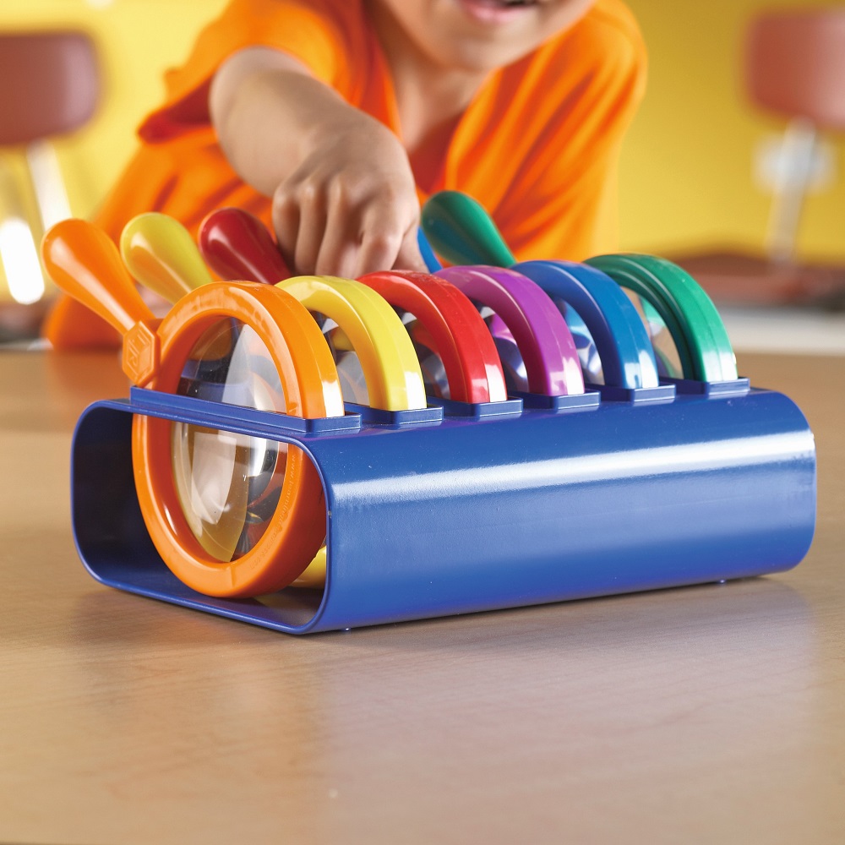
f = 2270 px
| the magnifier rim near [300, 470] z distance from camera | 82cm. |
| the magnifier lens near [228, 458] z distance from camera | 87cm. |
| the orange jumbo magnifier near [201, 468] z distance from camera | 88cm. |
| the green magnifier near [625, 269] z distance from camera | 95cm. |
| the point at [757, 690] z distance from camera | 78cm. |
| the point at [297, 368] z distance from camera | 83cm. |
